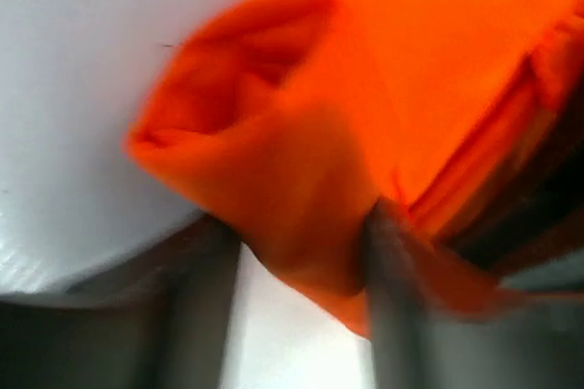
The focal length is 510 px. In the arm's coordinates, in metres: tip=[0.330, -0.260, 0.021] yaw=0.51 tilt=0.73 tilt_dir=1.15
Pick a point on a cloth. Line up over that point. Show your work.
Cloth: pixel (392, 74)
Spot straight below the gripper: (302, 195)
Gap right in the picture ≈ 0.033 m
Gap up in the picture ≈ 0.030 m
Picture right, in the arm's axes = (cos(yaw), sin(yaw)) = (cos(0.51), sin(0.51)) = (0.873, 0.488)
Picture up, in the arm's axes = (-sin(yaw), cos(yaw)) = (-0.488, 0.873)
Move = gap right × picture right + gap up × picture up = 0.033 × (0.873, 0.488) + 0.030 × (-0.488, 0.873) = (0.014, 0.042) m
New position = tip + move = (0.330, -0.260) + (0.014, 0.042) = (0.344, -0.218) m
Length of the move = √(0.014² + 0.042²) = 0.044 m
Lined up already (within 0.02 m)? 0.044 ≥ 0.02, so no
